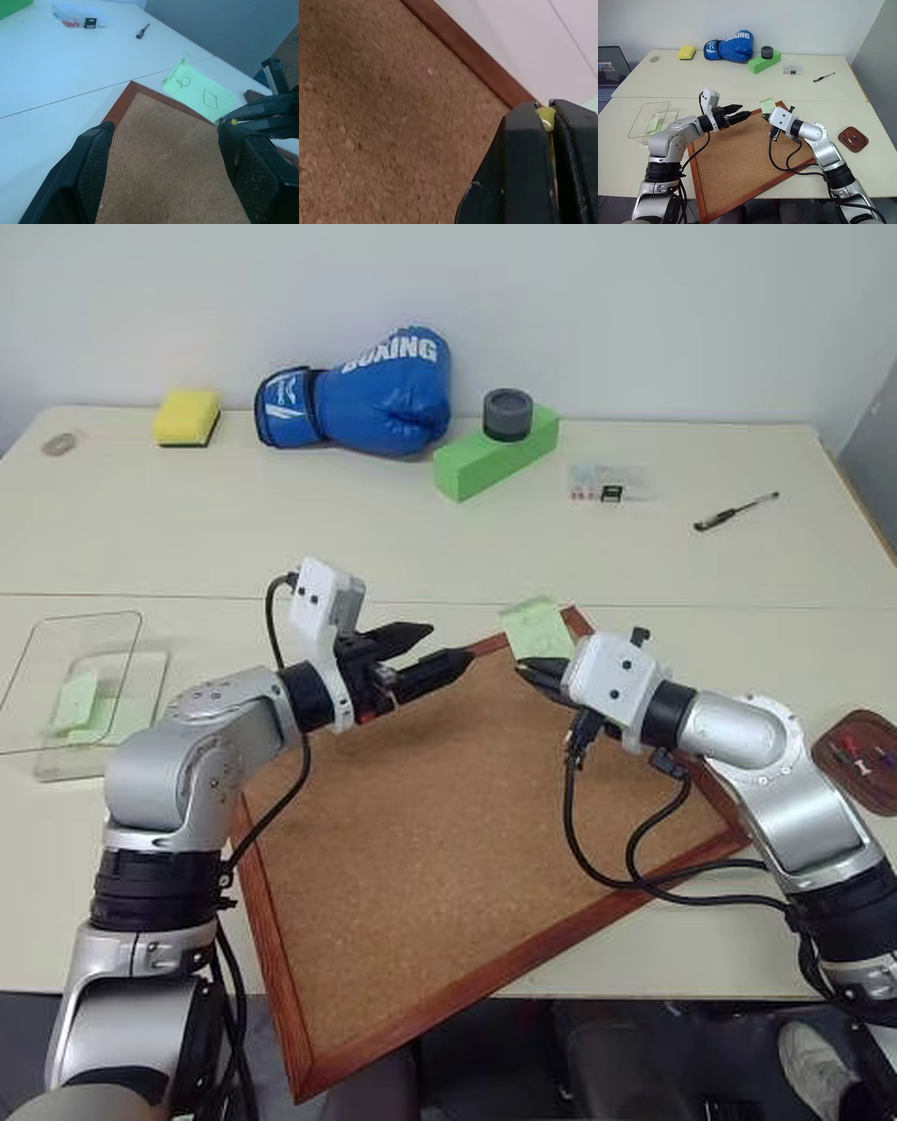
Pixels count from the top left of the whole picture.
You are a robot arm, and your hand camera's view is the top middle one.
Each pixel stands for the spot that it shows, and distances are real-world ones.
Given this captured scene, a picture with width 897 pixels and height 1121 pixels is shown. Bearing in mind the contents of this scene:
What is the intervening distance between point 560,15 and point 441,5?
0.349 ft

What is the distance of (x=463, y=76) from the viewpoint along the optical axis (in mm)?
215

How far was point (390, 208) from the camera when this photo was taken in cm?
15.9

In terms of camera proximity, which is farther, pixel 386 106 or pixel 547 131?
pixel 386 106

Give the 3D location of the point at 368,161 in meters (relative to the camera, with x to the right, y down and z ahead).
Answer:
(-0.029, 0.019, 0.167)

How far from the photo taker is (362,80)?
0.188 metres

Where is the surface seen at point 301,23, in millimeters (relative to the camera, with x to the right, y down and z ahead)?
(-64, -39, 193)

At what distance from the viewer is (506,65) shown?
9.87 inches

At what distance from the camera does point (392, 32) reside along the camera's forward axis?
0.213m

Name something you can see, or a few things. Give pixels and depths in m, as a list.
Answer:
- yellow pushpin (545,116): 0.087 m

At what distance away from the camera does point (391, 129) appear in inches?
7.06

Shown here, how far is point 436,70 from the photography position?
210 mm

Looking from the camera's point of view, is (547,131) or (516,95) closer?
(547,131)

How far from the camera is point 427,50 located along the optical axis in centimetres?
21.6

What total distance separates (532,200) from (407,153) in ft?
0.379

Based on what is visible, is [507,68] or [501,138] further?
[507,68]

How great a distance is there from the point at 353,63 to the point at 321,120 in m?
0.034

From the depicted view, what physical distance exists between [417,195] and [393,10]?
10.4 centimetres
